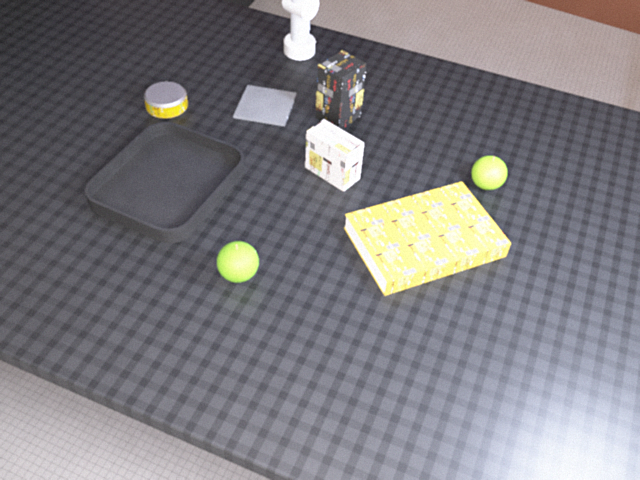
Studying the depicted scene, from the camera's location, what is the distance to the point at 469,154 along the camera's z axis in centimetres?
135.5

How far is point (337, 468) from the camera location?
36.03 inches

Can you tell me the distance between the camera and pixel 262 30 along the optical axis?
1623mm

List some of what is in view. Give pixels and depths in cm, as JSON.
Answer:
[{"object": "box", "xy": [333, 155], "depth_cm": 122.9}, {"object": "book", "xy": [425, 237], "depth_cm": 115.5}]

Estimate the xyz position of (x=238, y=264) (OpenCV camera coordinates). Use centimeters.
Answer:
(-12.8, 3.8, 107.4)

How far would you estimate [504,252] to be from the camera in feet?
3.833

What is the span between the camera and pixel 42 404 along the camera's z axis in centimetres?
194.0

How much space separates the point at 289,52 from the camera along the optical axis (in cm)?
153.7

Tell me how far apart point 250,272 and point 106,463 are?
3.395 ft

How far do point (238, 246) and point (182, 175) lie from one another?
262mm

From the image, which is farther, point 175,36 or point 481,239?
point 175,36

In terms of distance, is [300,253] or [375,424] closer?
[375,424]

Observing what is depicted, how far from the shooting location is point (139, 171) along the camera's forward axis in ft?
4.193

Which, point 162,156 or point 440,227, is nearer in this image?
point 440,227

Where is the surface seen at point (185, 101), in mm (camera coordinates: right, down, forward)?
(-274, -282, 1393)

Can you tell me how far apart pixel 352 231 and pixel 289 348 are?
25.0 centimetres

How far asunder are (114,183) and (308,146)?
363mm

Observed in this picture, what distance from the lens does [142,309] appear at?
3.522ft
